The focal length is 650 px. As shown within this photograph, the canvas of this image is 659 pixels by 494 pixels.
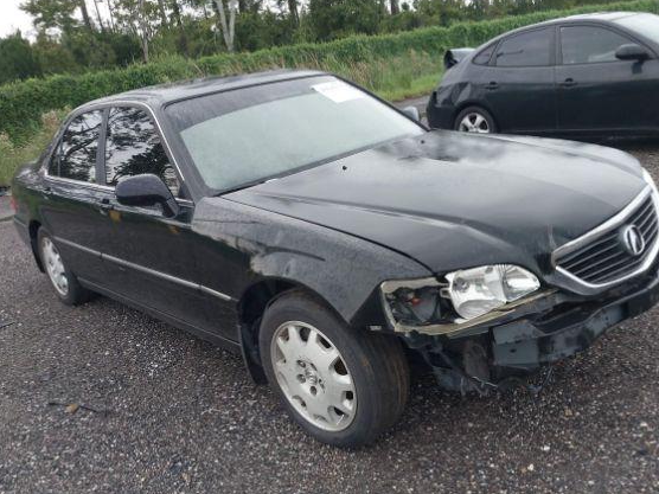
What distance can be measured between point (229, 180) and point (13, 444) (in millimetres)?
1763

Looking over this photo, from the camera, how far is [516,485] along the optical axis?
2.51 m

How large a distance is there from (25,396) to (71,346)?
2.12 feet

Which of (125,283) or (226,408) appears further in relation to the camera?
(125,283)

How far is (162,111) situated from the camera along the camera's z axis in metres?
3.65

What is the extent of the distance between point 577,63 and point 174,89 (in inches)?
190

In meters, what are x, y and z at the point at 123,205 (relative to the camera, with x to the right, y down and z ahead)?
(-1.15, -0.23, 3.66)

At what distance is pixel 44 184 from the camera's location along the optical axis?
493 centimetres

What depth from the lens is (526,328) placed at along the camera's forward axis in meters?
2.38

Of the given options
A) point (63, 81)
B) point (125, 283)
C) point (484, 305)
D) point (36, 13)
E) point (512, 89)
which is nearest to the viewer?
point (484, 305)

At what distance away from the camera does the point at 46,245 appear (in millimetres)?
5280

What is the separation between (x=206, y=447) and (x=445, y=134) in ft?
7.66

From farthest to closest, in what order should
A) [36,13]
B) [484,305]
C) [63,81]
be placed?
[36,13]
[63,81]
[484,305]

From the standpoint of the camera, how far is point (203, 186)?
3275 mm

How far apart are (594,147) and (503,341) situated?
1.72m

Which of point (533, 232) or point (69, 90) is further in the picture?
point (69, 90)

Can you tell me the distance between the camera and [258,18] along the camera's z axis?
4192 centimetres

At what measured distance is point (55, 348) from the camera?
14.7ft

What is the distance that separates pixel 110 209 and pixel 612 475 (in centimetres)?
300

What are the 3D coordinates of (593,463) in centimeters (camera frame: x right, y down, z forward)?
(104, 85, 255)

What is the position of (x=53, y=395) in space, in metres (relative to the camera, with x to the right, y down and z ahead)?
(-1.62, 0.87, 3.83)

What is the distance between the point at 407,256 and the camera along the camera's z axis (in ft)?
7.92

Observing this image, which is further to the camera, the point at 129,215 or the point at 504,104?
the point at 504,104
